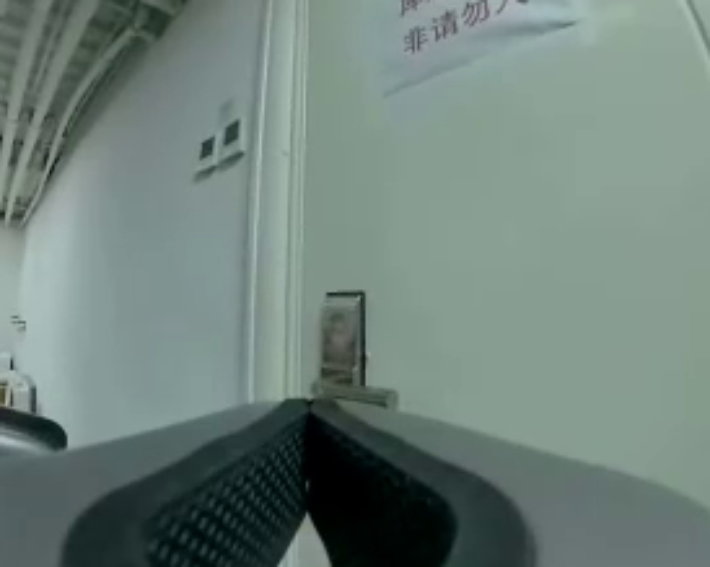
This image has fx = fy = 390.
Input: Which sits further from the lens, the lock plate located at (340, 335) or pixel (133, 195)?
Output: That's pixel (133, 195).
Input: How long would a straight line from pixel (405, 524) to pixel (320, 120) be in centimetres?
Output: That's roughly 63.8 centimetres.
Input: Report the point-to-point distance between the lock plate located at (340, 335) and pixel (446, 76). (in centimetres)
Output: Straight line: 38.1 centimetres.
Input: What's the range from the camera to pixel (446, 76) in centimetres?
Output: Close to 46.5 centimetres.
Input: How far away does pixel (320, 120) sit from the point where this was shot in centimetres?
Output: Roughly 62.0 centimetres.
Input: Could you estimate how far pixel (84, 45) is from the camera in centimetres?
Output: The camera is 162.0 centimetres from pixel (84, 45).
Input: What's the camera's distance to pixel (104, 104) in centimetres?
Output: Approximately 184.6 centimetres.
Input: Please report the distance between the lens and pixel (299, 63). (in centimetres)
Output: Pixel (299, 63) sits about 66.3 centimetres away.
